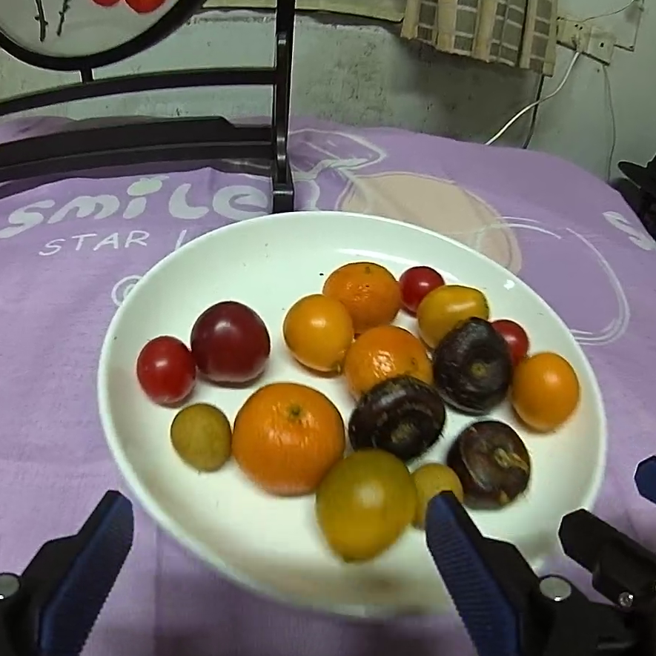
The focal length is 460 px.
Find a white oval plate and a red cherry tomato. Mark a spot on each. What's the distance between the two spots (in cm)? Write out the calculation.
White oval plate: pixel (262, 540), depth ≈ 17.3 cm
Red cherry tomato: pixel (164, 363), depth ≈ 20.1 cm
Gap in the image plane ≈ 8.4 cm
Depth gap = 20.1 - 17.3 = 2.8 cm
Distance = √(gap in the image plane² + depth gap²) = √(8.4² + 2.8²) = 8.9 cm
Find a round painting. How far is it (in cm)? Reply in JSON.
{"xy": [77, 12], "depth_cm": 26.1}
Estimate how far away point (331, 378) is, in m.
0.236
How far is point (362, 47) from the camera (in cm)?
78.3
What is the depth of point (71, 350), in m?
0.245
